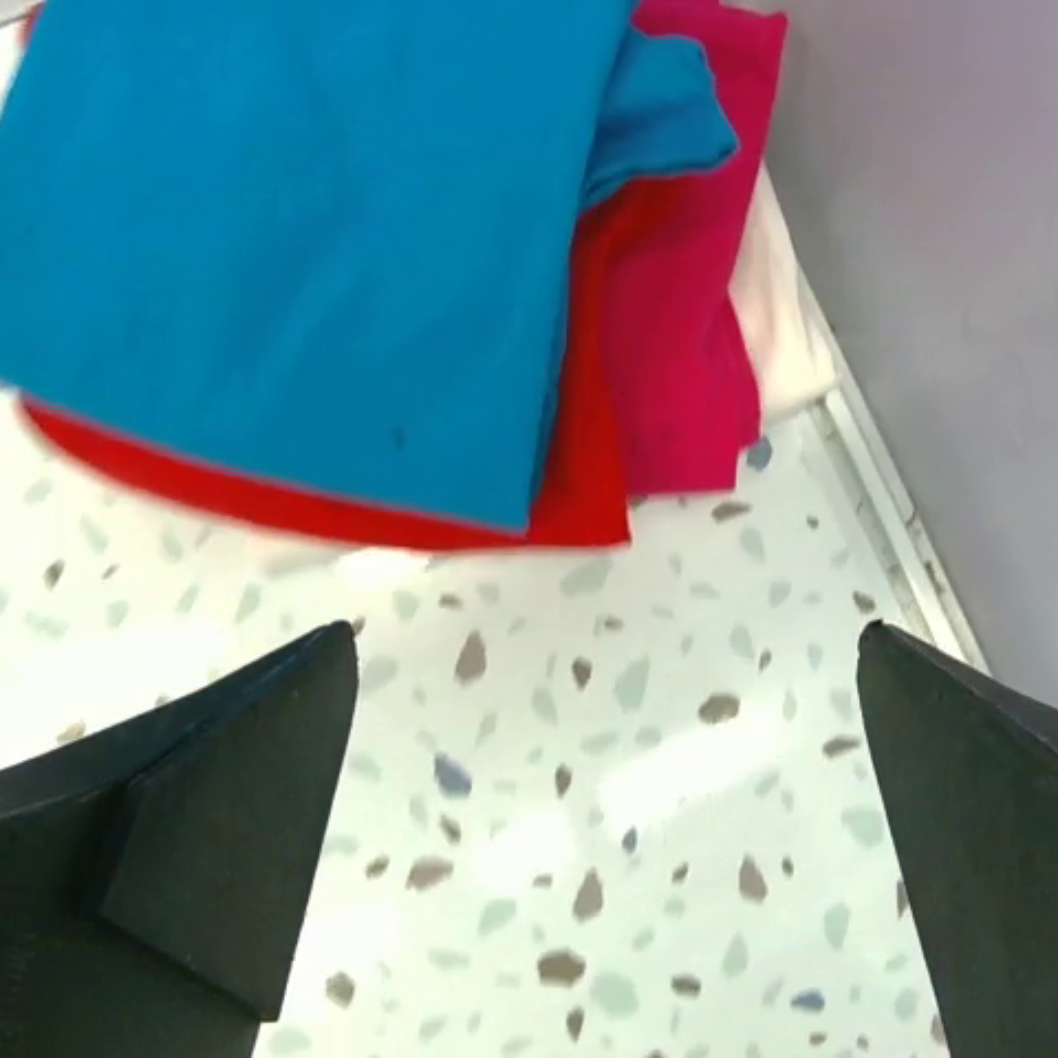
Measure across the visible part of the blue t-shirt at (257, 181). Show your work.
Actual size: about 18.4 cm
Edge pixels: (5, 103), (565, 277)
Size in pixels = sqrt((565 - 5)^2 + (277 - 103)^2) = 586 px
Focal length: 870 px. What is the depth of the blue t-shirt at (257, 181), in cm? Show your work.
Depth = focal length * actual size / size in pixels = 870 * 18.4 / 586 = 27.3 cm
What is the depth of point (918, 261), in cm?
31.3
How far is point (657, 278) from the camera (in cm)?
34.3
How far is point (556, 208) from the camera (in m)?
0.27
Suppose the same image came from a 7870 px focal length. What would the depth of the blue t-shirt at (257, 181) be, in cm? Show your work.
Depth = focal length * actual size / size in pixels = 7870 * 18.4 / 586 = 247.1 cm
